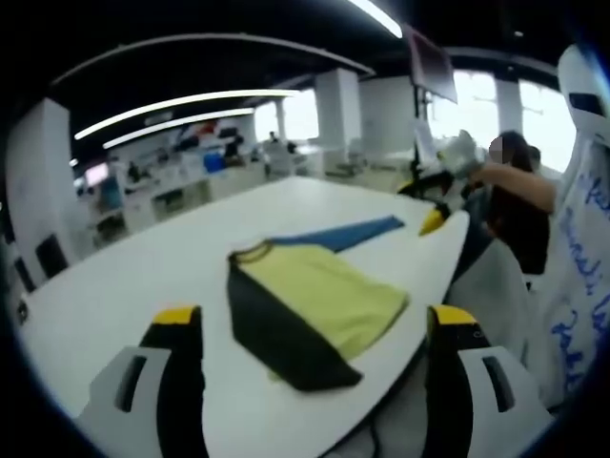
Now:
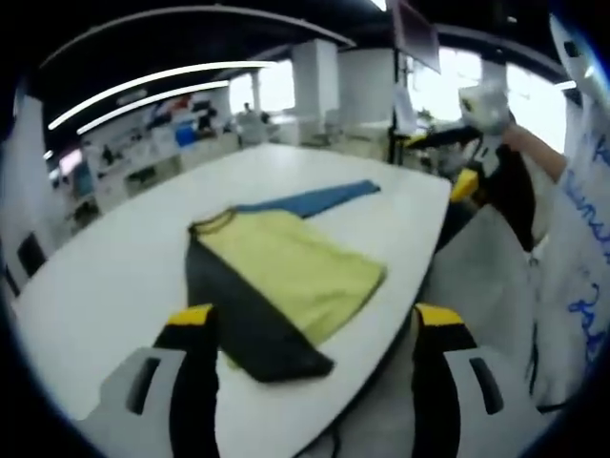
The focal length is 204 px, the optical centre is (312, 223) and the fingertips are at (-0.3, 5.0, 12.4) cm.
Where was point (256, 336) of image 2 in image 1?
[297, 352]
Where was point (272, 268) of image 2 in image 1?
[308, 296]
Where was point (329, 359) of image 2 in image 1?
[358, 372]
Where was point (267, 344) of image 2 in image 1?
[306, 359]
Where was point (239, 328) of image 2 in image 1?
[281, 346]
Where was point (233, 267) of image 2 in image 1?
[272, 294]
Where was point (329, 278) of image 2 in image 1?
[358, 304]
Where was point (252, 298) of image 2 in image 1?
[290, 320]
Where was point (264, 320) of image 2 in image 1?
[303, 339]
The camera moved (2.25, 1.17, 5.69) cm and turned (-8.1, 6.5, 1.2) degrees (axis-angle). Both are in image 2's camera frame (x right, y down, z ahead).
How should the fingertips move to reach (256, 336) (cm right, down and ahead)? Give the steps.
Match in image 1: (297, 352)
Lens distortion: too large to triangulate
Estimated depth ~ 23.0 cm
Right of the camera ~ -7.3 cm
Down from the camera ~ 14.8 cm
From the fingertips = (right, down, depth) - fingertips = (-7.3, 14.8, 23.0) - (-0.3, 5.0, 12.4) = (-7.0, 9.8, 10.6) cm
Would the fingertips close on that exact spot? no
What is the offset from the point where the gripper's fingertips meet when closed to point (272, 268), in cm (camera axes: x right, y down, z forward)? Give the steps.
Match in image 1: (308, 296)
Lens distortion: too large to triangulate
Estimated depth ~ 35.8 cm
Right of the camera ~ -7.3 cm
Down from the camera ~ 8.2 cm
From the fingertips = (right, down, depth) - fingertips = (-7.3, 8.2, 35.8) - (-0.3, 5.0, 12.4) = (-7.0, 3.2, 23.4) cm
Would the fingertips close on that exact spot? no
